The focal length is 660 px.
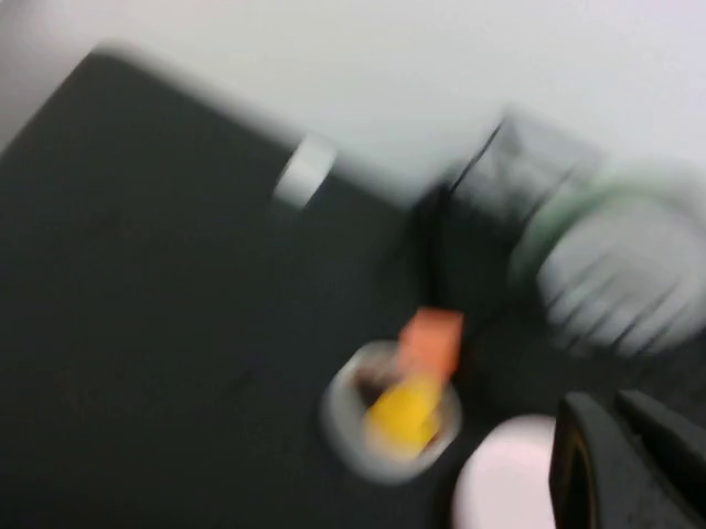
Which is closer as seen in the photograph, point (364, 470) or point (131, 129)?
point (364, 470)

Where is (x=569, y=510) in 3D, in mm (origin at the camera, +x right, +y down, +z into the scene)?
(34, 36, 103)

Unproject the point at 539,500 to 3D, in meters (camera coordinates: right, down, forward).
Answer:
(0.144, 0.172, 0.508)

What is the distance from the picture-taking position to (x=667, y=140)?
2.303 feet

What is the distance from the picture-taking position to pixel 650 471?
85 mm

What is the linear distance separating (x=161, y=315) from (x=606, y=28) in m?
0.486

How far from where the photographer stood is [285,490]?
1.360 feet

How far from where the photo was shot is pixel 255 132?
0.676m

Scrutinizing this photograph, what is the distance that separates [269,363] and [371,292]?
0.476ft

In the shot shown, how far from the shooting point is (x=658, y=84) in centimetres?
66.4

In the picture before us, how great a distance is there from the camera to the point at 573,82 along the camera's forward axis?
67.0 centimetres

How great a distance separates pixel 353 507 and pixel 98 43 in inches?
20.70

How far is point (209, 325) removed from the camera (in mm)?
475

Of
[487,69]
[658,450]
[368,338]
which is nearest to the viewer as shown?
[658,450]

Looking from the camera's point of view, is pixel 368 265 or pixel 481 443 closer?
pixel 481 443

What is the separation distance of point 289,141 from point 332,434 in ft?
1.122

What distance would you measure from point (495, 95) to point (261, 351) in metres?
0.379

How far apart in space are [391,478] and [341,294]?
0.169 m

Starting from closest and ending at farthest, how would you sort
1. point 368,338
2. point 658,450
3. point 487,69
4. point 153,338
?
point 658,450, point 153,338, point 368,338, point 487,69

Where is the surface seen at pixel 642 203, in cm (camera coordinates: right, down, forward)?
(26.2, -6.3, 59.9)

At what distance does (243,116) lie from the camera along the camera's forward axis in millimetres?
686

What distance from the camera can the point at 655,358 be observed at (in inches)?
29.28

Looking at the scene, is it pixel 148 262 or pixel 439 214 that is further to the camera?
pixel 439 214
